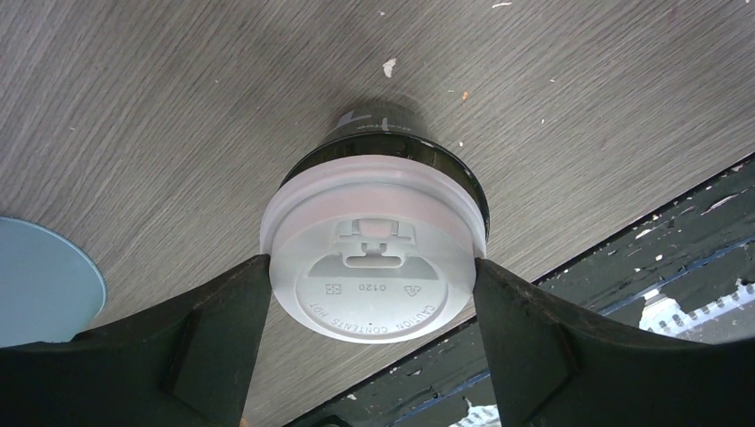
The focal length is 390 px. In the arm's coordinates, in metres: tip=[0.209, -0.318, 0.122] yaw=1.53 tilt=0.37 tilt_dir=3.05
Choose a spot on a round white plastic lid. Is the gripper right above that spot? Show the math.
Round white plastic lid: at (373, 230)
Spot straight below the gripper: (371, 261)
Error right in the picture ≈ 0.001 m
Error up in the picture ≈ 0.023 m
Picture right, in the arm's axes = (cos(yaw), sin(yaw)) = (cos(1.53), sin(1.53)) = (0.041, 0.999)
Picture up, in the arm's axes = (-sin(yaw), cos(yaw)) = (-0.999, 0.041)
Move = error right × picture right + error up × picture up = 0.001 × (0.041, 0.999) + 0.023 × (-0.999, 0.041) = (-0.023, 0.002) m
New position = tip + move = (0.209, -0.318) + (-0.023, 0.002) = (0.186, -0.316) m
Length of the move = √((-0.023)² + 0.002²) = 0.023 m
Lined up (within 0.02 m)? 0.023 ≥ 0.02, so no
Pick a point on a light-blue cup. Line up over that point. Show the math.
Light-blue cup: at (53, 291)
Spot straight below the gripper: (371, 261)
Error right in the picture ≈ -0.210 m
Error up in the picture ≈ -0.077 m
Picture right, in the arm's axes = (cos(yaw), sin(yaw)) = (cos(1.53), sin(1.53)) = (0.041, 0.999)
Picture up, in the arm's axes = (-sin(yaw), cos(yaw)) = (-0.999, 0.041)
Move = error right × picture right + error up × picture up = -0.210 × (0.041, 0.999) + (-0.077) × (-0.999, 0.041) = (0.068, -0.213) m
New position = tip + move = (0.209, -0.318) + (0.068, -0.213) = (0.277, -0.531) m
Length of the move = √(0.068² + (-0.213)²) = 0.224 m
Lined up already (within 0.02 m)? 0.224 ≥ 0.02, so no
